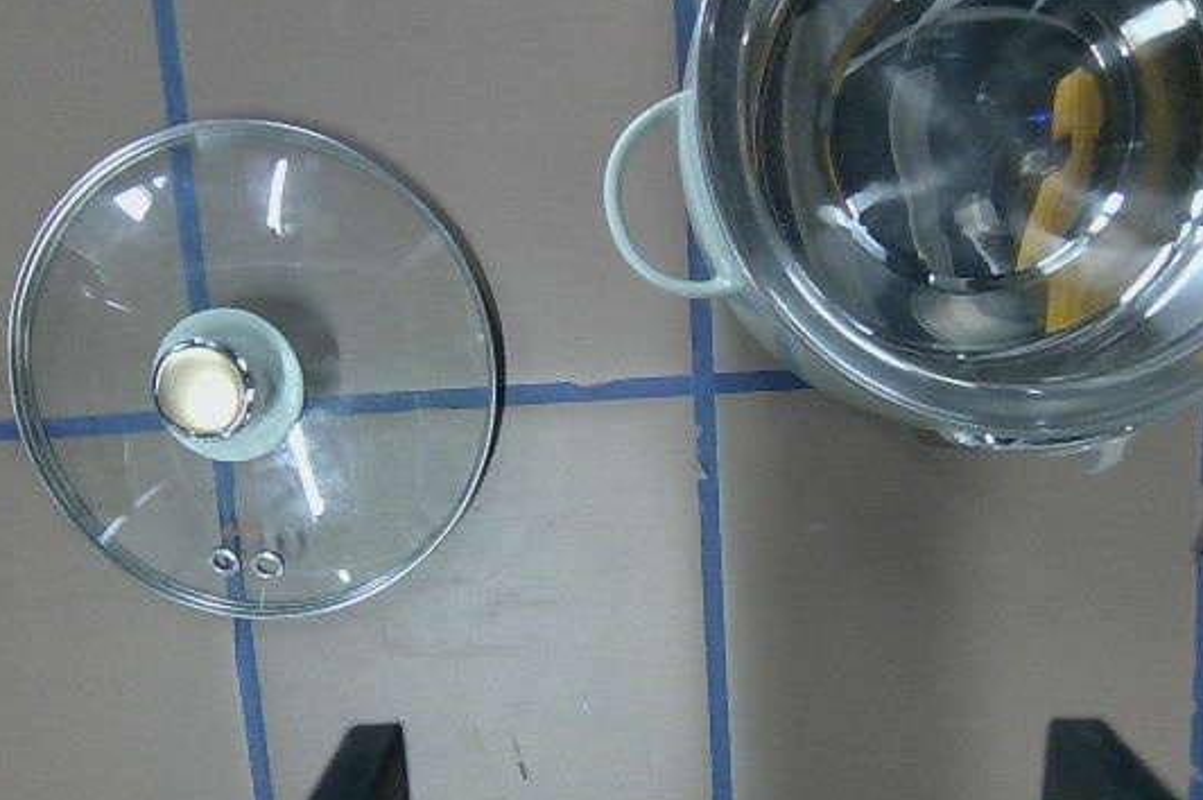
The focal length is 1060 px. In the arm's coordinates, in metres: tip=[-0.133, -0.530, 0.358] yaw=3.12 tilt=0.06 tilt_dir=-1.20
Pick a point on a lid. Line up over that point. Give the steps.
Lid: pixel (254, 333)
Spot straight below the gripper: (705, 462)
Offset right in the image ≈ -0.198 m
Offset up in the image ≈ 0.066 m
Image right, in the arm's axes = (cos(yaw), sin(yaw)) = (cos(3.12), sin(3.12)) = (-1.000, 0.022)
Image up, in the arm's axes = (-sin(yaw), cos(yaw)) = (-0.022, -1.000)
Move = offset right × image right + offset up × image up = -0.198 × (-1.000, 0.022) + 0.066 × (-0.022, -1.000) = (0.197, -0.070) m
Goal = tip + move = (-0.133, -0.530) + (0.197, -0.070) = (0.064, -0.600) m
Length of the move = √(0.197² + (-0.070)²) = 0.209 m
Already lined up (within 0.02 m)? 0.209 ≥ 0.02, so no
